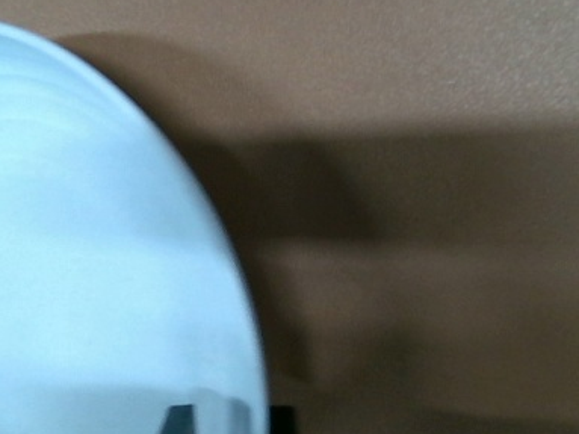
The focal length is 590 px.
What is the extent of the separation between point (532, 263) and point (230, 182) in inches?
3.18

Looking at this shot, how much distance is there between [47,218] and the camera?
178 millimetres

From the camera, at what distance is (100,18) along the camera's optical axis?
0.170 metres

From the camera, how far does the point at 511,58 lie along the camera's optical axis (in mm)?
134

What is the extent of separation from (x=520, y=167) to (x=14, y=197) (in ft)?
0.486

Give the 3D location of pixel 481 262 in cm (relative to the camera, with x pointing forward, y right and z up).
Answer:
(14.5, 4.7, -1.1)

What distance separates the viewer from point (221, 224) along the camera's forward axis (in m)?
0.166

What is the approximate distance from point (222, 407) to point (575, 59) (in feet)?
0.405

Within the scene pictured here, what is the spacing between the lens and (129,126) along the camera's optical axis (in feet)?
0.530

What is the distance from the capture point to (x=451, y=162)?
0.470 feet

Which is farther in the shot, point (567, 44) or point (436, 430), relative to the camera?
point (436, 430)

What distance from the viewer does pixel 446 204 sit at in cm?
14.5

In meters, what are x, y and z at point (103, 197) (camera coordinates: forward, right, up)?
(0.168, -0.054, 0.006)

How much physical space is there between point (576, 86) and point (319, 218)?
2.67 inches

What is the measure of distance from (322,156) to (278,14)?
1.50 inches

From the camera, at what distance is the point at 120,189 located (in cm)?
16.6

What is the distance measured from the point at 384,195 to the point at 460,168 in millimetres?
20

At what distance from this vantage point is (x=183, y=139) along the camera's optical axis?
0.167 m

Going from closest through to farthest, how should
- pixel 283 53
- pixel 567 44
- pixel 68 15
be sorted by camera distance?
pixel 567 44 → pixel 283 53 → pixel 68 15

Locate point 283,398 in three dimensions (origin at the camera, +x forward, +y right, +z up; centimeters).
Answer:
(17.0, -0.2, -5.3)

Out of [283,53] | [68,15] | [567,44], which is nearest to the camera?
[567,44]

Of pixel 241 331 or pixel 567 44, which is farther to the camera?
pixel 241 331

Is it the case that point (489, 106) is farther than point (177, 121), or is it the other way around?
point (177, 121)
